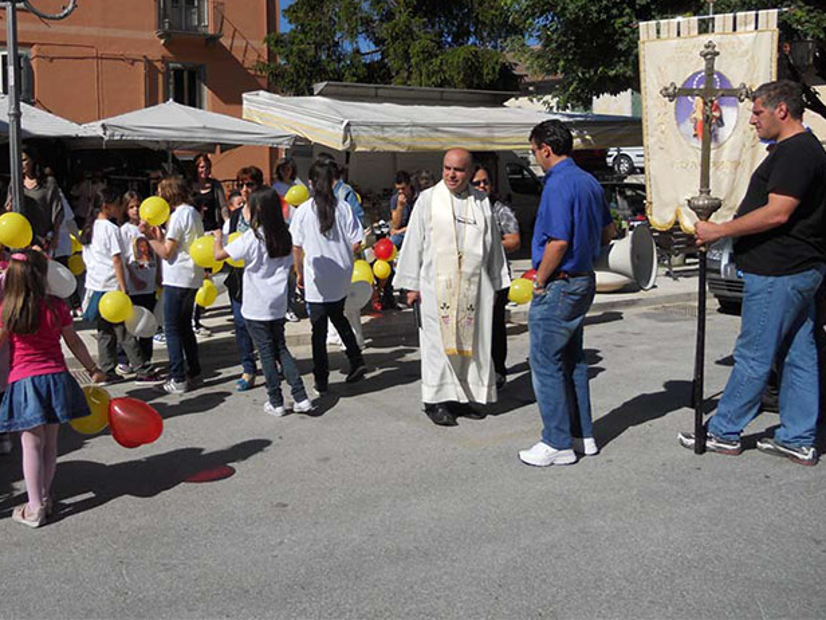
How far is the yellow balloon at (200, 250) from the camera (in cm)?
620.3
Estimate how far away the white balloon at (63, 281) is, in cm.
431.2
